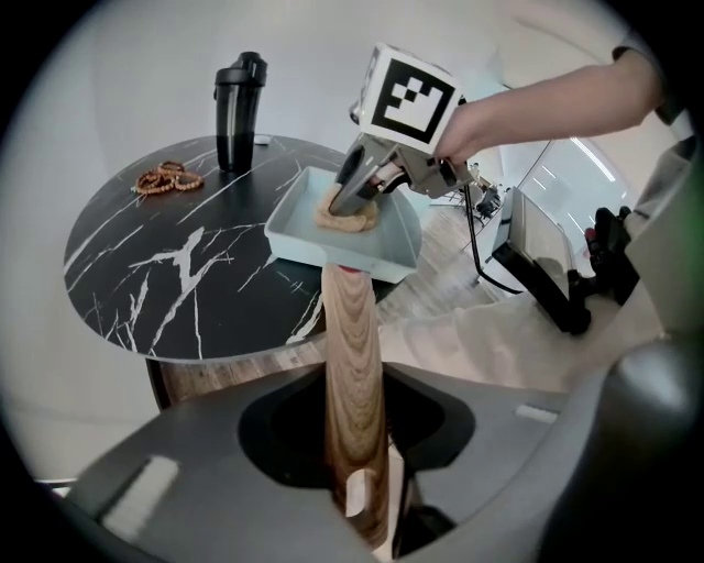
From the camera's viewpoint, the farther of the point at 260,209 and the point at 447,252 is the point at 447,252.
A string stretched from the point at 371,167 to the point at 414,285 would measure 116.2 centimeters.
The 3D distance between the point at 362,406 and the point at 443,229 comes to 247.3 centimeters.
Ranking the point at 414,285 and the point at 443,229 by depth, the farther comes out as the point at 443,229.
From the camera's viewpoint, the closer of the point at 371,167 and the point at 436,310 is the point at 371,167.
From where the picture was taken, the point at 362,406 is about 7.7 centimeters away.
